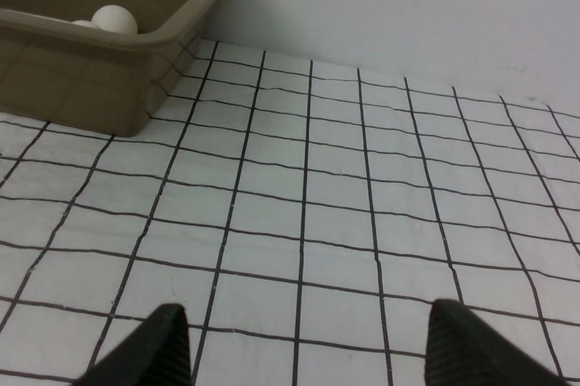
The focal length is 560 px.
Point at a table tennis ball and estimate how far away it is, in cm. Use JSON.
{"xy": [113, 19], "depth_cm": 50.1}
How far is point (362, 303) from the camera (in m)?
0.32
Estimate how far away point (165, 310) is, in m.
0.11
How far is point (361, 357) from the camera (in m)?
0.29
